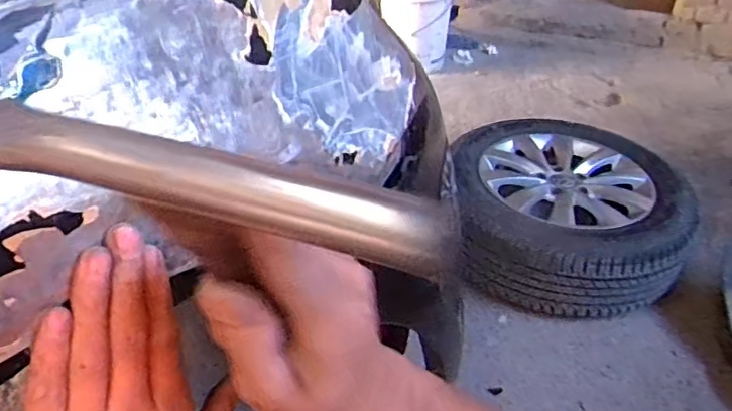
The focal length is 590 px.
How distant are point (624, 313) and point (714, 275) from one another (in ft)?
0.734

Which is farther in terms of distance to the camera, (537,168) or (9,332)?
(537,168)

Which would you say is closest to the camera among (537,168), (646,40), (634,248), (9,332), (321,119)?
(9,332)

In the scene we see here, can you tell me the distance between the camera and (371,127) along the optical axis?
0.457 metres

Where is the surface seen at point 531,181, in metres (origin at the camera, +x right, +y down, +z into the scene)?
(0.431, -0.062, 1.526)

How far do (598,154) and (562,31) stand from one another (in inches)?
50.84

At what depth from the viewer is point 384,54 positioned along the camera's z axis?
0.487 meters

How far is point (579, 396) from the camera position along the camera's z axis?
4.042ft

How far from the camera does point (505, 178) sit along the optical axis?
5.089 feet

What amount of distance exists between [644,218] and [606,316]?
256mm

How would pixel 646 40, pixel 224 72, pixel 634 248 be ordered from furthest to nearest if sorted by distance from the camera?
pixel 646 40, pixel 634 248, pixel 224 72

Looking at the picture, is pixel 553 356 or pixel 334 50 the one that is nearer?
pixel 334 50

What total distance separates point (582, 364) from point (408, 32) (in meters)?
1.546

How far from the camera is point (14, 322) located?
0.799 feet

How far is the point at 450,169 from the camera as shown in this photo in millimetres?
1459

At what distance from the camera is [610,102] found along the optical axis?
7.053 feet

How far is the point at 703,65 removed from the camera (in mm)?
2468

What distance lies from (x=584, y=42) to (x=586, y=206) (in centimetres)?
153.5

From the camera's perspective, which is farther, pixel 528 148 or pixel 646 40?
pixel 646 40

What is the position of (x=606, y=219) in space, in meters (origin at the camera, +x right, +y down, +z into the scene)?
(0.580, 0.033, 1.415)

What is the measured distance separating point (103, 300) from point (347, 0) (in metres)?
0.278

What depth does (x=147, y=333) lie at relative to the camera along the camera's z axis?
0.901 ft

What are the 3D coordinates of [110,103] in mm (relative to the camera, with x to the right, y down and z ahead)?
(-117, -47, 268)
